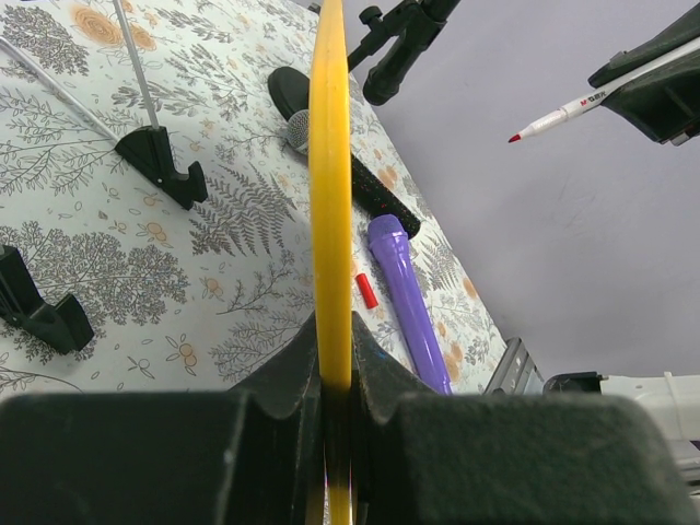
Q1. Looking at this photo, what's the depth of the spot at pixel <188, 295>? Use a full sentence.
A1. The camera is separated from the spot at pixel <188, 295> by 12.5 inches.

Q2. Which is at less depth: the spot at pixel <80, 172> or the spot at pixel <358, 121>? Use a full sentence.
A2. Looking at the spot at pixel <80, 172> and the spot at pixel <358, 121>, the camera sits closer to the spot at pixel <80, 172>.

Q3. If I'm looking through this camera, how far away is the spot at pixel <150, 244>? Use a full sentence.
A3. The spot at pixel <150, 244> is at a depth of 12.3 inches.

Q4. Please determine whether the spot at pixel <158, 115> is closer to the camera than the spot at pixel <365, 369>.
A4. no

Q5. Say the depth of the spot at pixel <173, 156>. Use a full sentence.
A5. The spot at pixel <173, 156> lies at roughly 14.5 inches from the camera.

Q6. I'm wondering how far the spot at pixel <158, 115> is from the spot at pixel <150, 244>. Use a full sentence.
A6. From the spot at pixel <150, 244> to the spot at pixel <158, 115> it is 5.4 inches.

